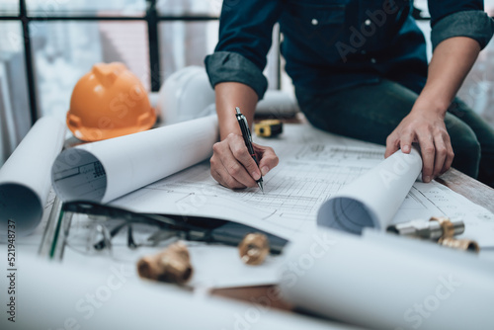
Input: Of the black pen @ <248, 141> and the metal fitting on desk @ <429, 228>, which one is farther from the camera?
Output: The black pen
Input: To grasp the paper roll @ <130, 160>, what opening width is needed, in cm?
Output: About 8.5cm
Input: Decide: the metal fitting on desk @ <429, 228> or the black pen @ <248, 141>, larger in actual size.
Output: The black pen
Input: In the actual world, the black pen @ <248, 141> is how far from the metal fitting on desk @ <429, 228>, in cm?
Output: About 33.7cm
